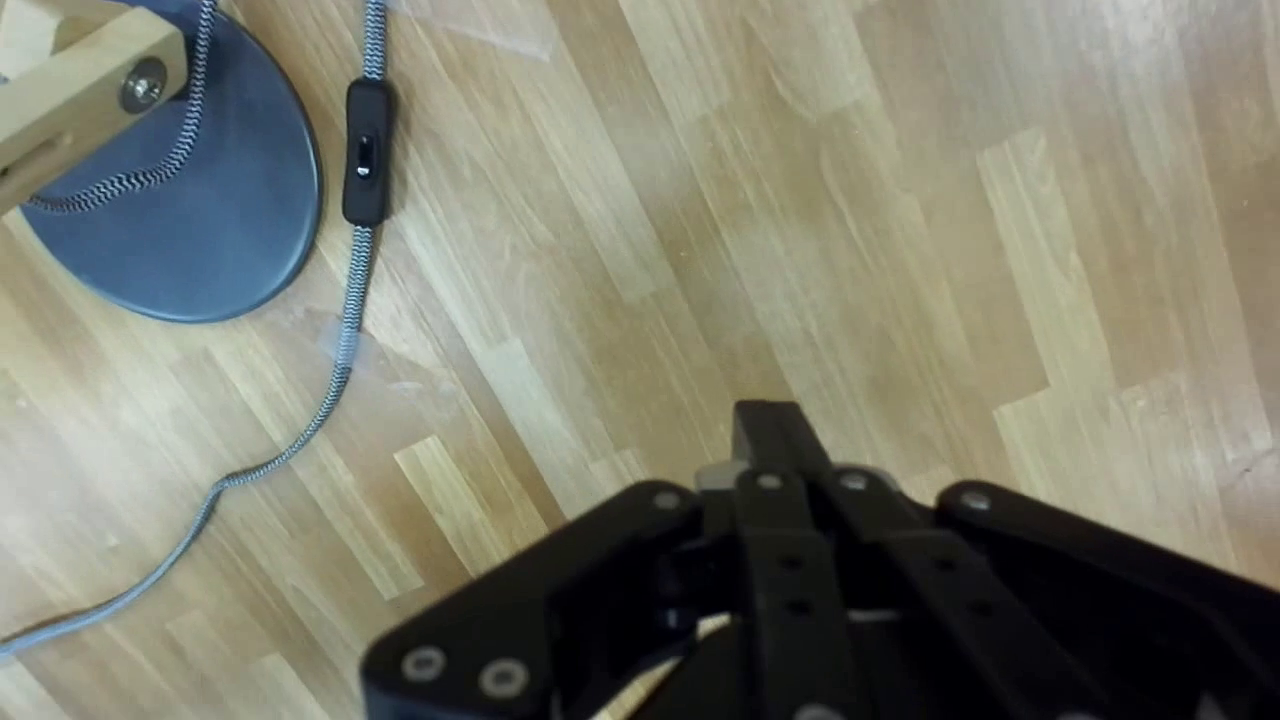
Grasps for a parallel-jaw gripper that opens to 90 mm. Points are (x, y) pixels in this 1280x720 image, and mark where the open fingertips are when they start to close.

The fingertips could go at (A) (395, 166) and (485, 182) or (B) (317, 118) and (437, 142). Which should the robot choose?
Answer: B

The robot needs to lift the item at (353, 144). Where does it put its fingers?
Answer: [[329, 175], [417, 196]]

